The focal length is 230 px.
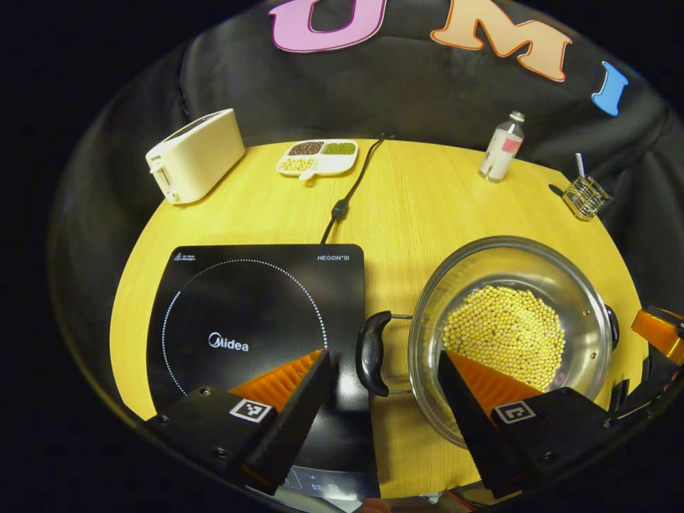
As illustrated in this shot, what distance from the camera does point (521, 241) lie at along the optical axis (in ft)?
0.67

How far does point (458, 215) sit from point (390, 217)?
0.12 metres

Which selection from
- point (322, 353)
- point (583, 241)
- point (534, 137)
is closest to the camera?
point (322, 353)

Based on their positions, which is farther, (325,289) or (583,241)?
(583,241)

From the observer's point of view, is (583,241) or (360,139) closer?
(583,241)

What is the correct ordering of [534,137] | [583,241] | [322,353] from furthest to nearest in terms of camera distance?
[534,137] → [583,241] → [322,353]

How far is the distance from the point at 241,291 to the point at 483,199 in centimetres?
42.5

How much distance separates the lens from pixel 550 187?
385mm

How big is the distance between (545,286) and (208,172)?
24.34 inches

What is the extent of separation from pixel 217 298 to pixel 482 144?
677mm

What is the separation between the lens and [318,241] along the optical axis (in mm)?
317

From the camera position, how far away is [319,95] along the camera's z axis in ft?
1.31

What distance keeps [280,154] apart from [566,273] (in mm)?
608

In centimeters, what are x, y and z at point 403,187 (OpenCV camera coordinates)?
(10.7, -14.2, 38.2)

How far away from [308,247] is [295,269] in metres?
0.03

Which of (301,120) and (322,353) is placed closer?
(322,353)

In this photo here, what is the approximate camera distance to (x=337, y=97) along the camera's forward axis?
40.1 cm

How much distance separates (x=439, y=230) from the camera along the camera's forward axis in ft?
1.04

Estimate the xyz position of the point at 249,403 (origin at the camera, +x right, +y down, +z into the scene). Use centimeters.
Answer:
(-4.7, 7.4, 7.7)

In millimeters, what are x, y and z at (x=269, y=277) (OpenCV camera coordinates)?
(-75, 24, 227)

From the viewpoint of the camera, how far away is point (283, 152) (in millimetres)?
488

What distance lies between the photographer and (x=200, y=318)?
205 millimetres

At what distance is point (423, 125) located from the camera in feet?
1.46
